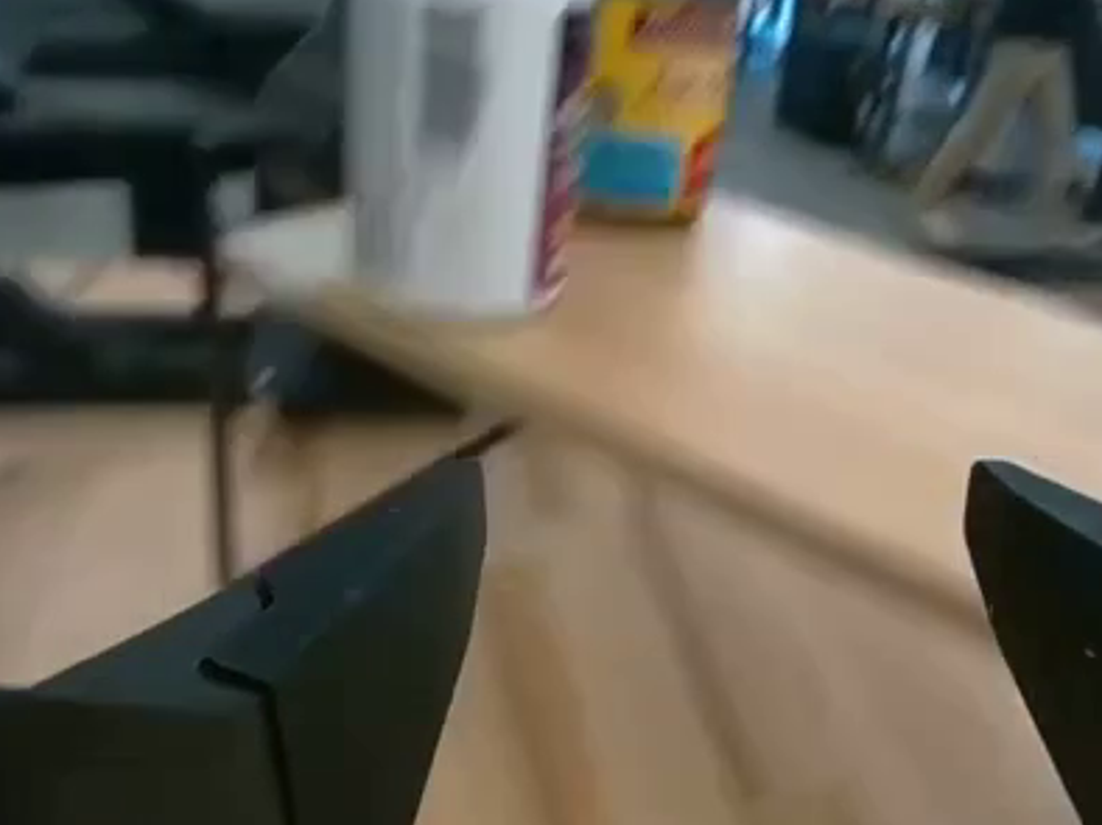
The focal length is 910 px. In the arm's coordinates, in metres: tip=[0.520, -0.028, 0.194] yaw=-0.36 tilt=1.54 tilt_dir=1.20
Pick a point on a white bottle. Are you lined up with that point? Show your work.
White bottle: pixel (460, 82)
Going straight down, the gripper lands: below the picture
Offset right in the picture: about -0.060 m
Offset up in the picture: about 0.127 m
Picture right, in the arm's axes = (cos(yaw), sin(yaw)) = (cos(-0.36), sin(-0.36)) = (0.936, -0.352)
Picture up, in the arm's axes = (-sin(yaw), cos(yaw)) = (0.352, 0.936)
Move = offset right * picture right + offset up * picture up = -0.060 * (0.936, -0.352) + 0.127 * (0.352, 0.936) = (-0.011, 0.140) m
New position = tip + move = (0.520, -0.028) + (-0.011, 0.140) = (0.509, 0.112) m
Distance to move = sqrt((-0.011)^2 + 0.140^2) = 0.140 m
Lined up (within 0.02 m)? 0.140 >= 0.02, so no
